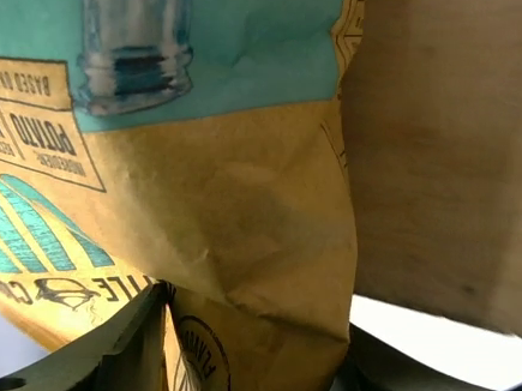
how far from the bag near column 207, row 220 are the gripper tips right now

roughly 65 millimeters

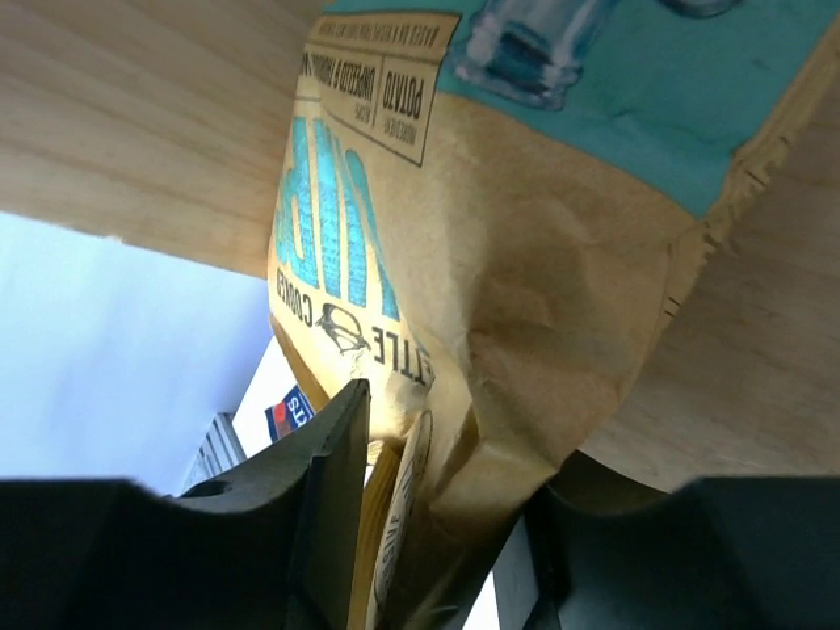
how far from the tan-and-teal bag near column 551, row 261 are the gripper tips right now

roughly 74 millimeters

